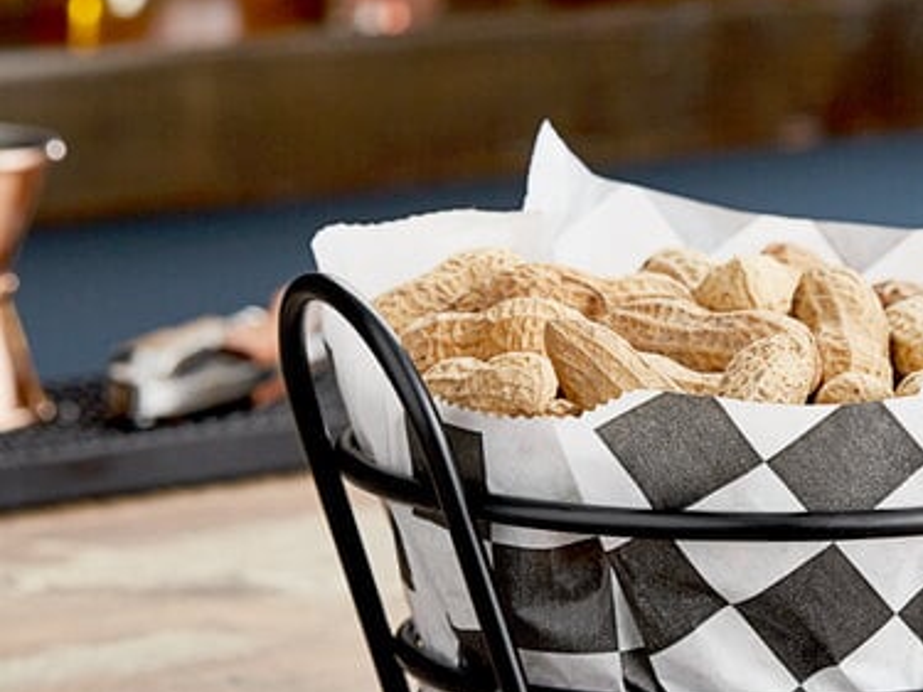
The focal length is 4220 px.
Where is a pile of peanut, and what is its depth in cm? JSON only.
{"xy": [722, 333], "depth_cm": 73.2}
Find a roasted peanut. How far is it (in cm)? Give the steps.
Pixel: (695, 328)
Endpoints: (606, 323), (808, 333)
Size in the image = √((808 - 606)² + (333 - 323)²) = 202 px
Actual size ≈ 3.5 cm
Depth = focal length × actual size / size in the image = 4220 × 3.5 / 202 = 73.1 cm
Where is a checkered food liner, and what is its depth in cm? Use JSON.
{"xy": [737, 579], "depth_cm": 68.4}
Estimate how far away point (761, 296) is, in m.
0.74
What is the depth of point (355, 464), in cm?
70.7
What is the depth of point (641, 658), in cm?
69.1
